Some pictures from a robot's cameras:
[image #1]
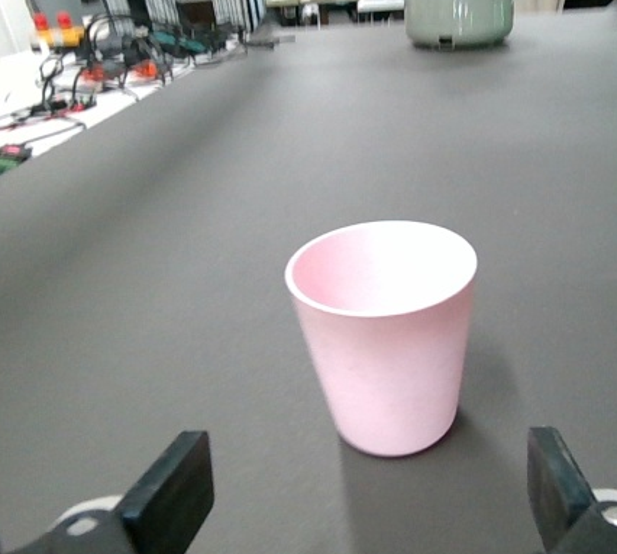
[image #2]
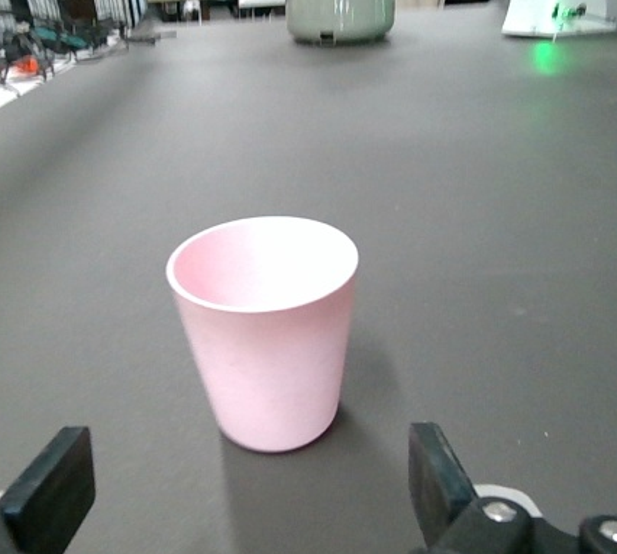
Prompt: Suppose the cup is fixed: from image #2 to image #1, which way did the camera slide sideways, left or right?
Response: left

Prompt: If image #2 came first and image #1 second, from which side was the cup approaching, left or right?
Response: left

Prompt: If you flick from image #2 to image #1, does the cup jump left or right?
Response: right

